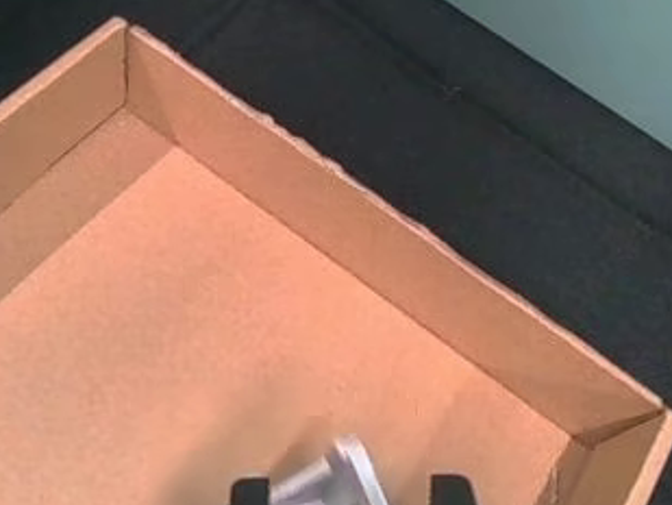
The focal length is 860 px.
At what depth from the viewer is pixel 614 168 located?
0.329 metres

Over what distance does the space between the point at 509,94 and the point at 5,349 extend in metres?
0.206

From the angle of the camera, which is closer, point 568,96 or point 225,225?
point 225,225

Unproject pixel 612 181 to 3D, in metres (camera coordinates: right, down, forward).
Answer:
(0.103, -0.027, 0.326)

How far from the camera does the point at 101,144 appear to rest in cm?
28.0

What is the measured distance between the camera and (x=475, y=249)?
29.9cm

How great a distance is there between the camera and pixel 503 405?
0.272m

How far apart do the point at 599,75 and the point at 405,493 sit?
20.11 inches

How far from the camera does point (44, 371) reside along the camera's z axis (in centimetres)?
24.1

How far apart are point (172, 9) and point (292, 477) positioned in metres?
0.177

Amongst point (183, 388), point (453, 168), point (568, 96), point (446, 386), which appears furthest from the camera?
point (568, 96)

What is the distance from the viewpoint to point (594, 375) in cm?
24.8

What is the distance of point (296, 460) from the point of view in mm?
247

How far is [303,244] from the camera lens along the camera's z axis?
281 millimetres

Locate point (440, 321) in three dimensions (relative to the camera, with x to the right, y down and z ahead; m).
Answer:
(0.032, 0.021, 0.271)

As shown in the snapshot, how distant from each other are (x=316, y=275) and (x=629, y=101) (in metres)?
0.485

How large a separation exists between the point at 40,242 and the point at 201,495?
0.090 meters

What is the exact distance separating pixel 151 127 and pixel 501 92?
0.136m

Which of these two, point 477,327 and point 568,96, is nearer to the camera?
point 477,327

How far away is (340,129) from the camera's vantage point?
30.8 centimetres

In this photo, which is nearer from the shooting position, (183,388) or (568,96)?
(183,388)

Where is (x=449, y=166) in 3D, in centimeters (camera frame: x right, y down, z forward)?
(4.1, -3.1, 31.2)

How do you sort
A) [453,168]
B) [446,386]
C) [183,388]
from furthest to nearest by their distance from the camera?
[453,168]
[446,386]
[183,388]
